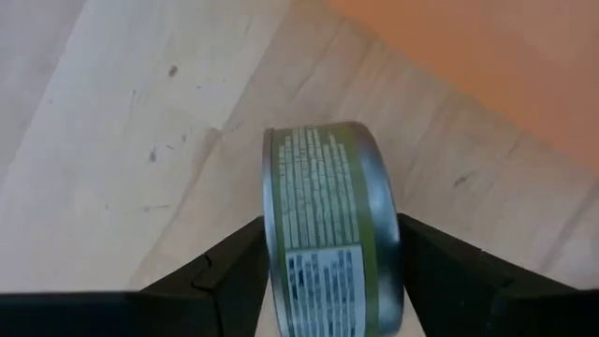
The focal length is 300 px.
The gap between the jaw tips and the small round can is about 0.030 m.
